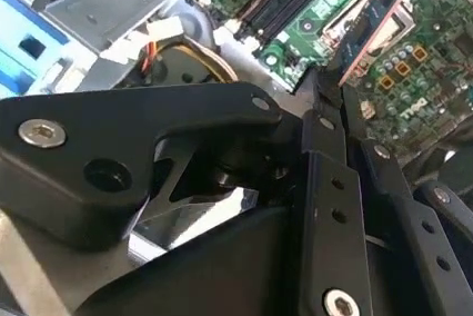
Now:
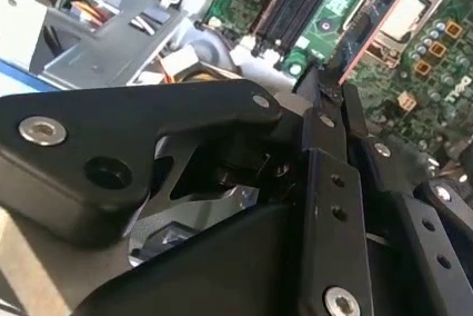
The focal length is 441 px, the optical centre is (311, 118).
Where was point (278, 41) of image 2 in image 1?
[260, 31]
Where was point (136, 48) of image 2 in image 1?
[129, 8]
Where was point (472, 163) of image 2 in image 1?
[414, 175]
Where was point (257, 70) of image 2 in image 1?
[235, 53]
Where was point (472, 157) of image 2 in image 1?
[416, 170]
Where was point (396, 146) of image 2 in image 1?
hidden
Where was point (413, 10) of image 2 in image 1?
[388, 29]
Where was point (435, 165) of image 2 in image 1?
hidden
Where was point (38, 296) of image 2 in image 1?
on the gripper
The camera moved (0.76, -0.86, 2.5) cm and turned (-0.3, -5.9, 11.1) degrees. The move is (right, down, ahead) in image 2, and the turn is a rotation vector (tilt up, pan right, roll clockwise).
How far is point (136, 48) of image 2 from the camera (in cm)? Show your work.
Same point in image 1: (129, 8)
Lens distortion: small
Corrected for the turn = (129, 8) rotated by (0.3, 5.9, -11.1) degrees = (163, 41)
Parallax in x = 163 - 136 = 27 px
Pixels from centre = 163 - 311 = -148 px
Depth = (focal length * move right - pixels from centre * move ahead) / parallax = (441 * 0.76 - (-148) * 2.5) / 27 = (335.16 - (-370)) / 27 = 705.16 / 27 = 26.1 cm
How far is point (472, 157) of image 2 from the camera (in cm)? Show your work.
Same point in image 1: (416, 170)
Lens distortion: small
Corrected for the turn = (416, 170) rotated by (0.3, 5.9, -11.1) degrees = (473, 143)
Parallax in y = 143 - 157 = -14 px
Pixels from centre = 143 - 118 = 25 px
Depth = (focal length * move down - pixels from centre * move ahead) / parallax = (441 * (-0.86) - 25 * 2.5) / (-14) = (-379.26 - 62.5) / (-14) = -441.76 / (-14) = 31.6 cm
